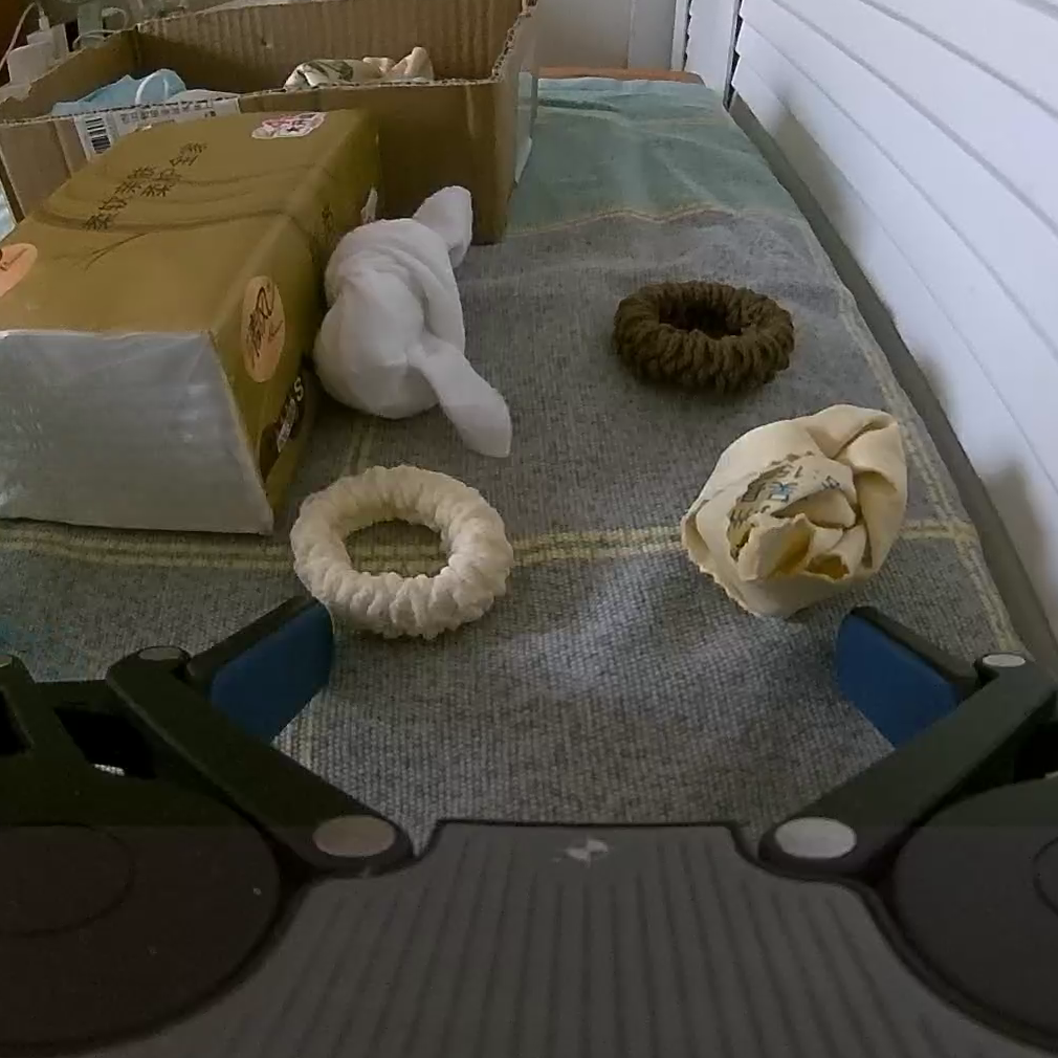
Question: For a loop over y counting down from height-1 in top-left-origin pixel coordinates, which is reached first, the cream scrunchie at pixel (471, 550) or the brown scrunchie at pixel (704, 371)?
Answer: The cream scrunchie.

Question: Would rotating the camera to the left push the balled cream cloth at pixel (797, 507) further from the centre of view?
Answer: Yes.

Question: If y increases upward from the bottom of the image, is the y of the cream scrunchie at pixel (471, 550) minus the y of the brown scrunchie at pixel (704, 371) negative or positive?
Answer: Negative.

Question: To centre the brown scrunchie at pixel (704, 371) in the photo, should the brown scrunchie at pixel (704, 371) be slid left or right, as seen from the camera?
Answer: Left.

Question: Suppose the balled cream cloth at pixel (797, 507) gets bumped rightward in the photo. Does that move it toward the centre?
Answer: No.

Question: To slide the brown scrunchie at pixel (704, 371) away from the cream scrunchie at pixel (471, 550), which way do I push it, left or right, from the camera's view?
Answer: Right.

